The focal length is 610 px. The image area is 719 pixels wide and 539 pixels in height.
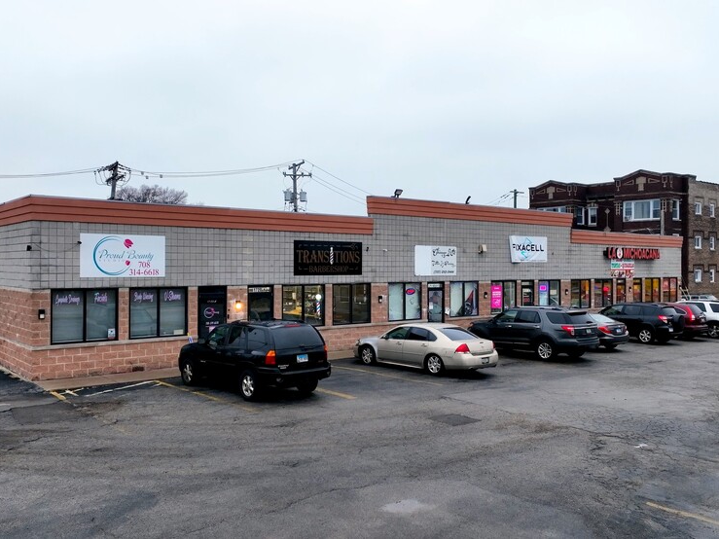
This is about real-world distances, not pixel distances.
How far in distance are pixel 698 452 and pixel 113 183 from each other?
3266 centimetres

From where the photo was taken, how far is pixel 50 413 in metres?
12.8

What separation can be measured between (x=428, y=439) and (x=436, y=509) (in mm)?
3263

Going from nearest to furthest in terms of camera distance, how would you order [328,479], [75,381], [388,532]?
[388,532] → [328,479] → [75,381]

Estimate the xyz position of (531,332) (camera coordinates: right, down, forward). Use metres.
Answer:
(5.98, 2.18, 21.02)

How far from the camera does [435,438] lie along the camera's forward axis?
35.1 feet

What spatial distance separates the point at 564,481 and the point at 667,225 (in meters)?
50.0

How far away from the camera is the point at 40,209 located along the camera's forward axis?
54.6 ft

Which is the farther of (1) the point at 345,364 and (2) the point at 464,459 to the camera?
(1) the point at 345,364

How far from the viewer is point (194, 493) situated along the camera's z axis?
794 centimetres

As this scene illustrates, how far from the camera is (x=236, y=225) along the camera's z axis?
66.2 ft

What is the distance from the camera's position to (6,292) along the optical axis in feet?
59.8

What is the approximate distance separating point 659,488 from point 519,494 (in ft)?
6.64

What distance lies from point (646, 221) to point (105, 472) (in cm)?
5371

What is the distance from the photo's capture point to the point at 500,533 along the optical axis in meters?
6.67

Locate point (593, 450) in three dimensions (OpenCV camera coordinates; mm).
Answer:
(3855, 2983, 9946)

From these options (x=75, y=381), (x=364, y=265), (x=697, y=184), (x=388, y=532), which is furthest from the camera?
(x=697, y=184)

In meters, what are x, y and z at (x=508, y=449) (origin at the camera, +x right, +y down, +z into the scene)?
(2.45, 2.97, 9.96)

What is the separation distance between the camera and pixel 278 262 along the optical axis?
21.2 metres

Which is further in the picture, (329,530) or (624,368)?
(624,368)

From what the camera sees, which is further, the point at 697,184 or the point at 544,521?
the point at 697,184

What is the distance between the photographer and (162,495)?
25.9 ft

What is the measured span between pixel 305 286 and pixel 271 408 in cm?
933
